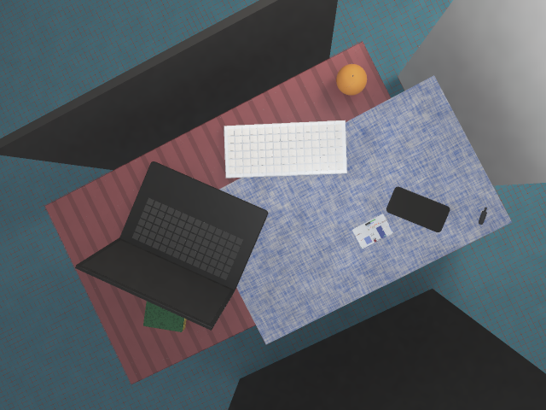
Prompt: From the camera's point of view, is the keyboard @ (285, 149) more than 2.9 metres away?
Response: no

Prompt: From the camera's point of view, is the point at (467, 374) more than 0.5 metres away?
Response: yes

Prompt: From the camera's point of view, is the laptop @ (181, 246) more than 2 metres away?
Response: no

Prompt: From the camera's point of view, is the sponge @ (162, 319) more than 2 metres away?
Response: no

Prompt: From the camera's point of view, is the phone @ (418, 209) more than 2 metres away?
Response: no

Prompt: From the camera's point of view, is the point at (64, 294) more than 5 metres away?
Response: no

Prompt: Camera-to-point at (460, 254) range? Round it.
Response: Looks like 2.1 metres.

